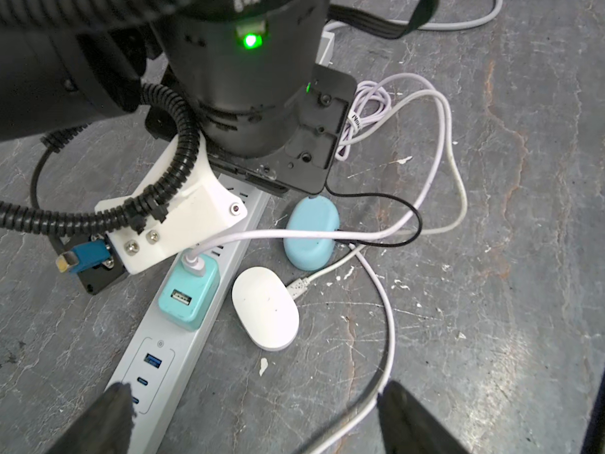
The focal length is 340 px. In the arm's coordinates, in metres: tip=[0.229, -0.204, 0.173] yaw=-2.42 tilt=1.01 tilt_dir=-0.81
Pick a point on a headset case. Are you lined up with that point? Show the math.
Headset case: pixel (263, 308)
Spot straight below the gripper: (267, 407)
Error right in the picture ≈ 0.000 m
Error up in the picture ≈ 0.057 m
Picture right, in the arm's axes = (cos(yaw), sin(yaw)) = (cos(-2.42), sin(-2.42)) = (-0.751, -0.661)
Picture up, in the arm's axes = (-sin(yaw), cos(yaw)) = (0.661, -0.751)
Move = error right * picture right + error up * picture up = 0.000 * (-0.751, -0.661) + 0.057 * (0.661, -0.751) = (0.038, -0.043) m
Goal = tip + move = (0.229, -0.204) + (0.038, -0.043) = (0.267, -0.247) m
Length of the move = sqrt(0.038^2 + (-0.043)^2) = 0.057 m
Lined up (within 0.02 m)? 0.057 >= 0.02, so no
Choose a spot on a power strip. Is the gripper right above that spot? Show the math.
Power strip: pixel (191, 354)
Spot straight below the gripper: (267, 407)
Error right in the picture ≈ -0.053 m
Error up in the picture ≈ 0.031 m
Picture right, in the arm's axes = (cos(yaw), sin(yaw)) = (cos(-2.42), sin(-2.42)) = (-0.751, -0.661)
Picture up, in the arm's axes = (-sin(yaw), cos(yaw)) = (0.661, -0.751)
Move = error right * picture right + error up * picture up = -0.053 * (-0.751, -0.661) + 0.031 * (0.661, -0.751) = (0.060, 0.012) m
Goal = tip + move = (0.229, -0.204) + (0.060, 0.012) = (0.289, -0.192) m
Length of the move = sqrt(0.060^2 + 0.012^2) = 0.061 m
Lined up (within 0.02 m)? 0.061 >= 0.02, so no
